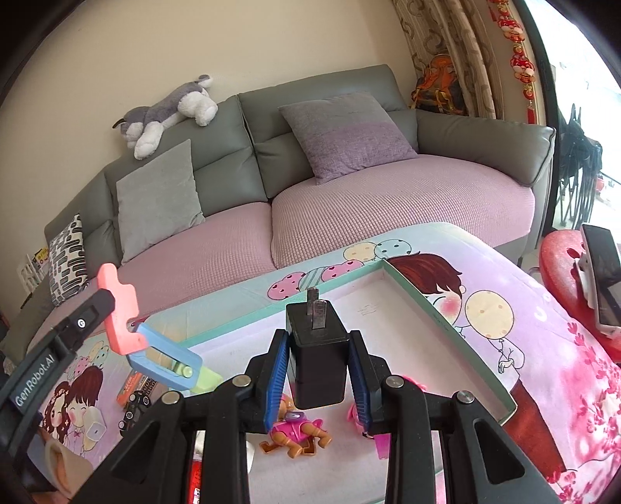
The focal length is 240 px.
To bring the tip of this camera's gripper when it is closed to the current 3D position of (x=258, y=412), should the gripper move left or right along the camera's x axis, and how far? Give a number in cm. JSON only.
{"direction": "left", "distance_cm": 2.0}

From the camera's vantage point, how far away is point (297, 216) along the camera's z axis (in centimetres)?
57.9

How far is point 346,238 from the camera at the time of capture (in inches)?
18.43

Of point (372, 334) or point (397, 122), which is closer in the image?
point (372, 334)

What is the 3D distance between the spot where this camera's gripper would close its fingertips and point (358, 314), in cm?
15.2

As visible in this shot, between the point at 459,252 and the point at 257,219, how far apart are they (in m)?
0.585

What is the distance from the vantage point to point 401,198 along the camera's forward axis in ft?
1.669

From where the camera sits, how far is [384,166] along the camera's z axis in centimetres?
75.5

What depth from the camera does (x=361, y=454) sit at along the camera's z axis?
0.151 metres

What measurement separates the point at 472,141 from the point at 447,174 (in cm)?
28.6

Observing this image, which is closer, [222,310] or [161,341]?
[161,341]

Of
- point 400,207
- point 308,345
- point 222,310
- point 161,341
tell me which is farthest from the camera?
point 400,207

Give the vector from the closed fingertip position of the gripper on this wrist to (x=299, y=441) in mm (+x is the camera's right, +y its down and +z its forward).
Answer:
(-14, 97, 28)

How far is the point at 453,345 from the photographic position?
7.51 inches

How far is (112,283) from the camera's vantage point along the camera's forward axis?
0.426ft

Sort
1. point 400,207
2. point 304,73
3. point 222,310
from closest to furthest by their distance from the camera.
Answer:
point 222,310 < point 400,207 < point 304,73

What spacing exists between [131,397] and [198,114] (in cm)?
102.5

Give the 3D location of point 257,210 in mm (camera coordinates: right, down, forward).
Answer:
(-201, -224, 807)

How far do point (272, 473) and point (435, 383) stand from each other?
166 mm

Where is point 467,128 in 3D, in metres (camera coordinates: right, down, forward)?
(0.599, -0.571, 0.664)

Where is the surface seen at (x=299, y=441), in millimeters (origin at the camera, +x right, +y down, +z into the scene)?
(-12, 135, 158)

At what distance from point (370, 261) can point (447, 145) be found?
78.0cm

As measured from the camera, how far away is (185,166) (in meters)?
0.772

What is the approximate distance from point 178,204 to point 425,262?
32.16 inches

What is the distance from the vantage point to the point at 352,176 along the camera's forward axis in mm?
717

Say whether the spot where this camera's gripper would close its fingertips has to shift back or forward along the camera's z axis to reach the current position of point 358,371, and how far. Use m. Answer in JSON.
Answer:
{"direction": "back", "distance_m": 0.043}
